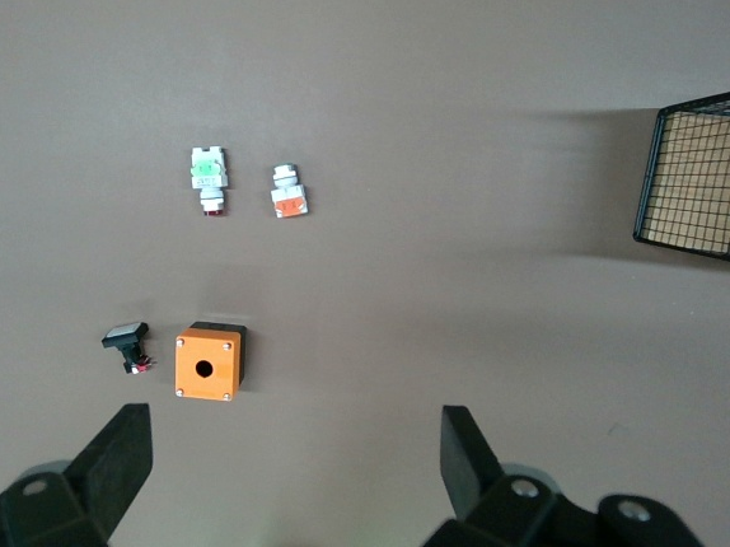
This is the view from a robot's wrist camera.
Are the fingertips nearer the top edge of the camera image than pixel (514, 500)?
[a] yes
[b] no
a
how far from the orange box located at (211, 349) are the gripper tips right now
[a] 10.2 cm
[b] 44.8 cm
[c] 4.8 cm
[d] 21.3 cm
b
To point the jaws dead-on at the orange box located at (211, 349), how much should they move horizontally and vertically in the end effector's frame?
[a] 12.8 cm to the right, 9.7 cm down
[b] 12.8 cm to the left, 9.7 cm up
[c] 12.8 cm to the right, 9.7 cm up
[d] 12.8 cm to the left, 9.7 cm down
d
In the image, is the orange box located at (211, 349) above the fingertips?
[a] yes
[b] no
a
